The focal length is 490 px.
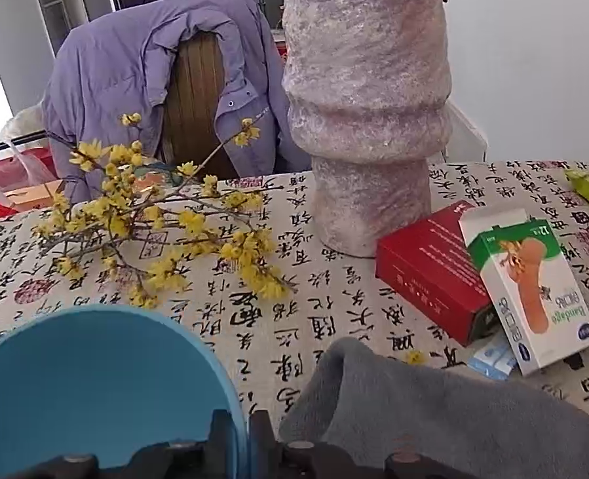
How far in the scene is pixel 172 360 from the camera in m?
0.165

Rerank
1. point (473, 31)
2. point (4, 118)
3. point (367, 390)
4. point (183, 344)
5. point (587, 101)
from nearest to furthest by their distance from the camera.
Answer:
1. point (183, 344)
2. point (367, 390)
3. point (587, 101)
4. point (473, 31)
5. point (4, 118)

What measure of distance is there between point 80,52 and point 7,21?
81.27 inches

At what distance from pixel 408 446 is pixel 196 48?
3.109 feet

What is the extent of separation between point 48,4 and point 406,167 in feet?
11.799

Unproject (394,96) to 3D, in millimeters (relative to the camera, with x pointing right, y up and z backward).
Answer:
(72, 102, -331)

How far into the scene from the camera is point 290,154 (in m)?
1.095

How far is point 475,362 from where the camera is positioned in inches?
12.39

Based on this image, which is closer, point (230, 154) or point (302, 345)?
point (302, 345)

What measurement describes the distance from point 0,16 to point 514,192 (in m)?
2.943

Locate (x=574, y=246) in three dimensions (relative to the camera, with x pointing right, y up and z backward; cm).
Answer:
(27.1, 0.3, -41.5)

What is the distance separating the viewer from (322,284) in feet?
1.304

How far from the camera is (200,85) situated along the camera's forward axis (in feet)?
3.257

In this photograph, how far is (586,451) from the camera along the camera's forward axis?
0.686 feet

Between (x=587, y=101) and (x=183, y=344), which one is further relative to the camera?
(x=587, y=101)

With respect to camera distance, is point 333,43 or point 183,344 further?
point 333,43

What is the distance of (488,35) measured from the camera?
0.917 m

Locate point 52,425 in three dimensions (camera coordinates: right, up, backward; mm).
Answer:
(-99, -75, -171)

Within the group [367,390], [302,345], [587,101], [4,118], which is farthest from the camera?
[4,118]

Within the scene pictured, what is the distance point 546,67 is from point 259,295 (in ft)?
2.104

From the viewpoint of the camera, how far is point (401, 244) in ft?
1.242

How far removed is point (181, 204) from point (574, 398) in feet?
1.356

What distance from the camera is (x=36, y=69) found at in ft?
9.015
